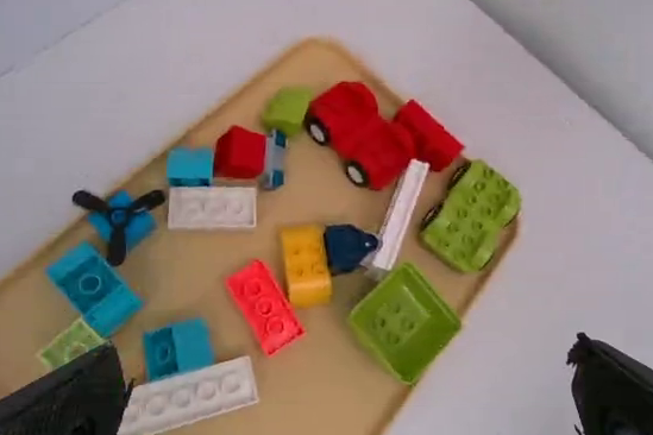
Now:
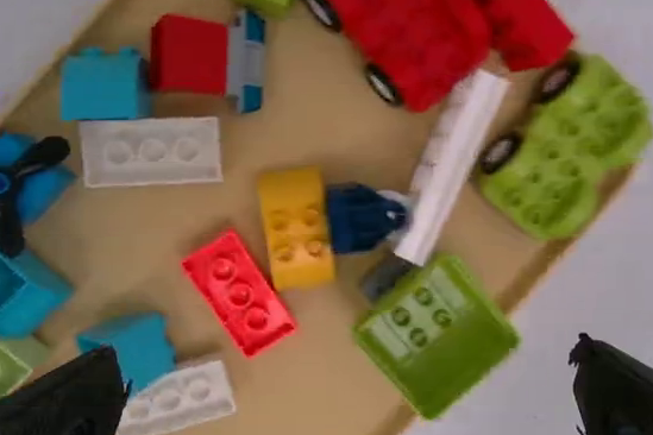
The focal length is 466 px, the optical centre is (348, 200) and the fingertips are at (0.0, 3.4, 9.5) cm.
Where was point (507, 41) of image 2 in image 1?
[425, 151]
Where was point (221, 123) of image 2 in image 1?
[258, 192]
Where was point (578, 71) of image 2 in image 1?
[470, 166]
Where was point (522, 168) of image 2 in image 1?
[446, 221]
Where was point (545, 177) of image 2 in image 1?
[462, 229]
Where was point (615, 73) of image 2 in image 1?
[492, 168]
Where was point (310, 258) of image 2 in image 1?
[317, 274]
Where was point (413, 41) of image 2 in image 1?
[373, 147]
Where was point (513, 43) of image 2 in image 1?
[429, 152]
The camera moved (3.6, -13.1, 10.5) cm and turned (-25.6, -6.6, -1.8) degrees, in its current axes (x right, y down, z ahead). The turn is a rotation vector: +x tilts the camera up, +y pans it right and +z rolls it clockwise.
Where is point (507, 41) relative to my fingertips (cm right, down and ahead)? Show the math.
Match in image 1: (425, 151)
Lens distortion: small
With the camera's turn undone = (425, 151) rotated by (25.6, 6.6, 1.8) degrees = (506, -88)
Disparity in y = -88 - 41 = -129 px
Pixels from centre = -88 - 200 = -288 px
Depth = (focal length * move down - pixels from centre * move ahead) / disparity = (466 * (-13.1) - (-288) * 10.5) / (-129) = (-6104.6 - (-3024)) / (-129) = -3080.6 / (-129) = 23.9 cm
Right of the camera ~ 8.2 cm
Down from the camera ~ -8.3 cm
Offset = (right, down, depth) - fingertips = (8.2, -8.3, 23.9) - (0.0, 3.4, 9.5) = (8.2, -11.7, 14.4) cm
If I closed now, would that point be between the fingertips? no
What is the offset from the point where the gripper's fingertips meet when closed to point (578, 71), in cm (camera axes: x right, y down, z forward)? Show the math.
Match in image 1: (470, 166)
Lens distortion: small
With the camera's turn undone = (470, 166) rotated by (25.6, 6.6, 1.8) degrees = (559, -68)
Disparity in y = -68 - 71 = -139 px
Pixels from centre = -68 - 200 = -268 px
Depth = (focal length * move down - pixels from centre * move ahead) / disparity = (466 * (-13.1) - (-268) * 10.5) / (-139) = (-6104.6 - (-2814)) / (-139) = -3290.6 / (-139) = 23.7 cm
Right of the camera = (x - centre x) * depth / focal length = (578 - 348) * 23.7 / 466 = 11.7 cm
Down from the camera = (y - centre y) * depth / focal length = (71 - 200) * 23.7 / 466 = -6.6 cm
Offset = (right, down, depth) - fingertips = (11.7, -6.6, 23.7) - (0.0, 3.4, 9.5) = (11.7, -10.0, 14.2) cm
If I closed now, would that point be between the fingertips? no
